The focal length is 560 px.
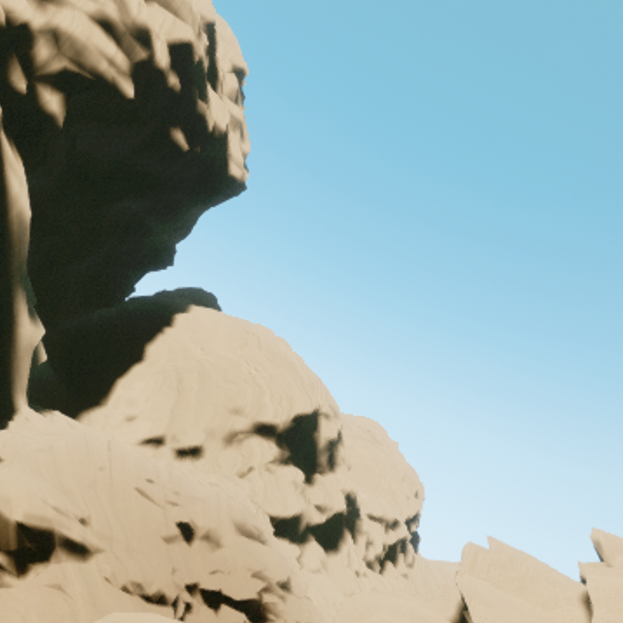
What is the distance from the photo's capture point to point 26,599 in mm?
12827

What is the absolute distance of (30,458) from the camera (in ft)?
50.6

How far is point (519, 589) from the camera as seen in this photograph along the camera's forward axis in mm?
7029

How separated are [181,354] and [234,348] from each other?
3.95 m

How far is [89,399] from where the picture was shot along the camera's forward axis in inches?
1120

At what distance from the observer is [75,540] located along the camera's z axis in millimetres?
14588

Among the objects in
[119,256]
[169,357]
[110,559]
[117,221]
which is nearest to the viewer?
[110,559]

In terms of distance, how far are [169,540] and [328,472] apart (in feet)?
68.4

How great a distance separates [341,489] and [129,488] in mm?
22977

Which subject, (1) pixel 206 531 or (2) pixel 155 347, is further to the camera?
(2) pixel 155 347

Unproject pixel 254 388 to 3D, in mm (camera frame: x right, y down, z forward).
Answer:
(-3262, 4190, 31226)

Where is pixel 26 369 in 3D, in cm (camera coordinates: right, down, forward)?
(-1141, 227, 2180)

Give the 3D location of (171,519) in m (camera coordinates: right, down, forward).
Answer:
(-4.94, 7.14, 19.70)

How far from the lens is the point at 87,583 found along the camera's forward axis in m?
14.4

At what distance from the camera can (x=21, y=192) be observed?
20842 mm

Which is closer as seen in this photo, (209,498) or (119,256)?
(209,498)

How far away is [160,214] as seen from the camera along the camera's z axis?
124ft

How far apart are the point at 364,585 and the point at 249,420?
17044mm

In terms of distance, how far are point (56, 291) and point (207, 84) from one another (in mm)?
20281

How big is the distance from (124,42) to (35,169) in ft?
28.0

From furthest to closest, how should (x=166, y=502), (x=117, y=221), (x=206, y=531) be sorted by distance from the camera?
(x=117, y=221)
(x=206, y=531)
(x=166, y=502)

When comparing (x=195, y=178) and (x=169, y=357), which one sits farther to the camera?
(x=195, y=178)

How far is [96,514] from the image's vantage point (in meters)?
16.3
